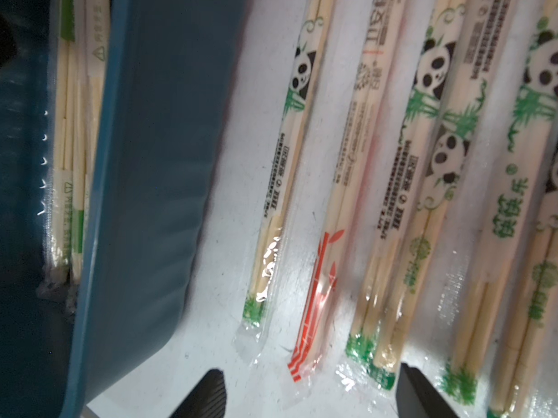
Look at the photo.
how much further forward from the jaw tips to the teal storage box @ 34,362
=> 4.8 cm
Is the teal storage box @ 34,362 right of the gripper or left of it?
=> Left
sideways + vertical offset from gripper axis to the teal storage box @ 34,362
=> 15.1 cm left; 5.1 cm down
